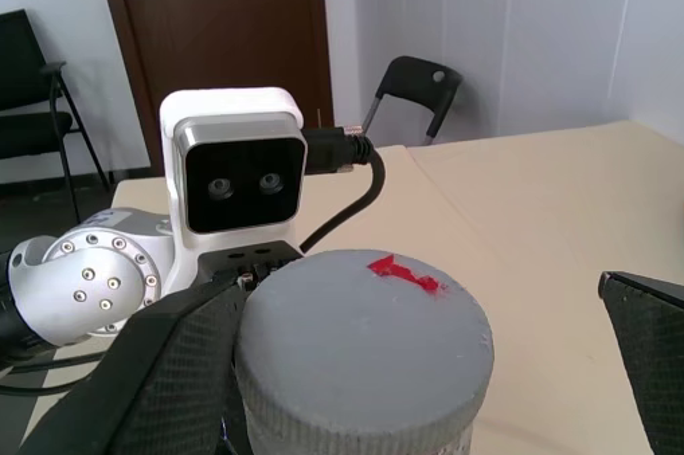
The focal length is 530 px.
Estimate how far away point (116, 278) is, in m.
0.259
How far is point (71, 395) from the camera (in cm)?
6.1
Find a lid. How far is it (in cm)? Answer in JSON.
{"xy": [362, 336], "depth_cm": 9.7}
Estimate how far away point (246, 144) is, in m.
0.176
